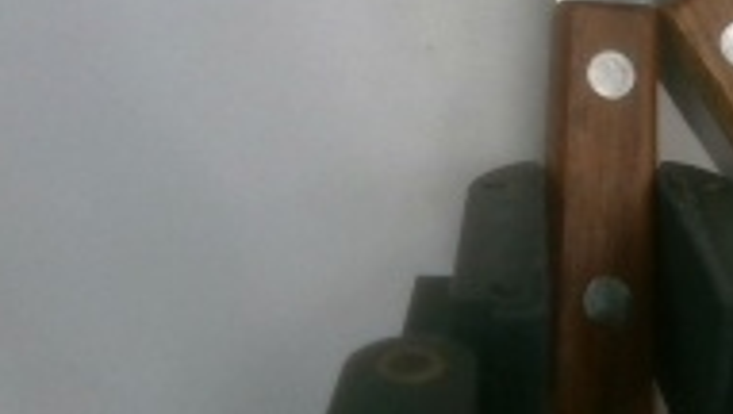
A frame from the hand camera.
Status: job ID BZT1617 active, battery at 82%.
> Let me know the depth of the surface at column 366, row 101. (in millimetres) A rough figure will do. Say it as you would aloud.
one hundred seventeen millimetres
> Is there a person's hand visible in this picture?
No, there isn't.
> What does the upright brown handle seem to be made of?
Wood, with metal rivets.
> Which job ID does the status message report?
BZT1617
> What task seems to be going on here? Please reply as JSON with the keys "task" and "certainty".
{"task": "possibly reaching for or handling utensils with riveted handles", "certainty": "low"}
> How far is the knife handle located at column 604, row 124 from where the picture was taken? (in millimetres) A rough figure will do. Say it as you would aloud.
eighty-two millimetres
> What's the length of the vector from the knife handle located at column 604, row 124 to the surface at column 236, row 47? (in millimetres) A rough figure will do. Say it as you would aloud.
sixty millimetres
